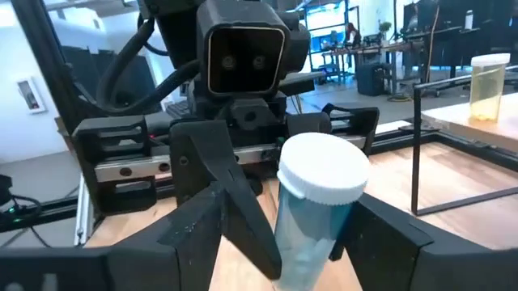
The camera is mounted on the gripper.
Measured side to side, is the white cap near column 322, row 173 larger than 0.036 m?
no
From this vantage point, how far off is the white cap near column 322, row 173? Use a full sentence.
The z-distance from the camera to the white cap near column 322, row 173 is 0.074 m.
